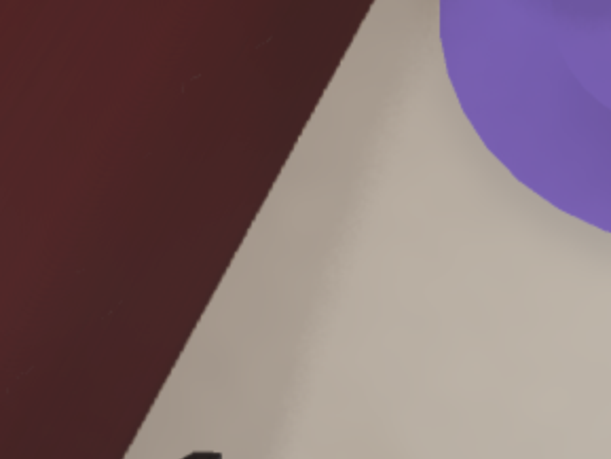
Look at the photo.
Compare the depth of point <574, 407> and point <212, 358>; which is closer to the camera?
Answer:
point <574, 407>
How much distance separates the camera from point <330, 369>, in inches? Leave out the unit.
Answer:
11.2
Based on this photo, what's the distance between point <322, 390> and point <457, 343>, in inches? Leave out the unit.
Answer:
2.1
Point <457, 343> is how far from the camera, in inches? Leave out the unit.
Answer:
10.5
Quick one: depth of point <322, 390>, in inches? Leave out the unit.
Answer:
11.2
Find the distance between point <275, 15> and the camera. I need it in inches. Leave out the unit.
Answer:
18.1
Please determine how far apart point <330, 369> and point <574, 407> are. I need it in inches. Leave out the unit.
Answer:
3.5
